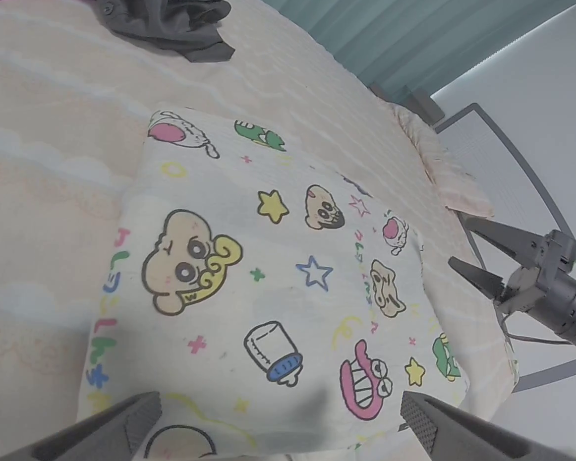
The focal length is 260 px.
From the camera's viewpoint, is the point at (457,387) closer in than the point at (288,384)? (yes/no) No
depth check: the point at (382,281) vs the point at (454,76), which is farther The point at (454,76)
In terms of distance from the camera, does the point at (236,109) exceed the point at (145,307)? (yes/no) Yes
What's the depth of the point at (108,71) in this frame, in cm? No need to be exact. Say it as you would aloud. Seventeen centimetres
